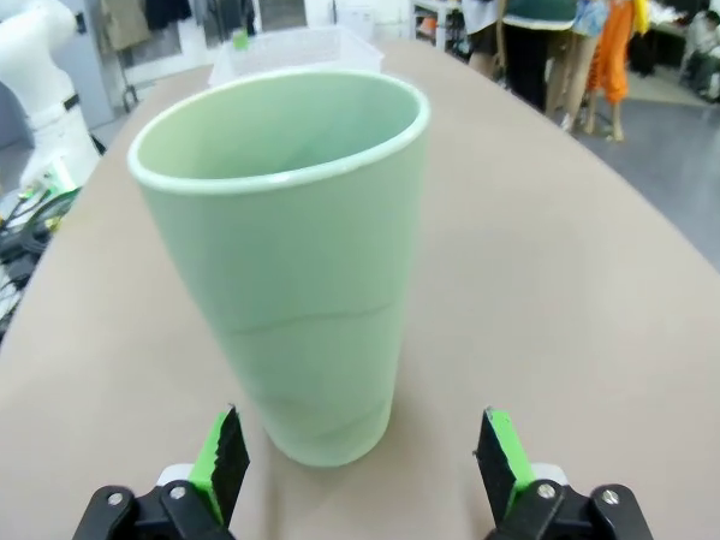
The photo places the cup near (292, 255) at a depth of 4.0in.
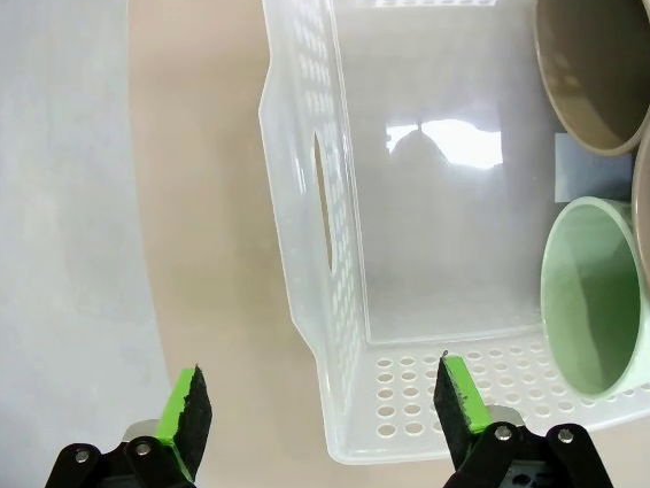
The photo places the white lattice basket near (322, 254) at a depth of 5.6in.
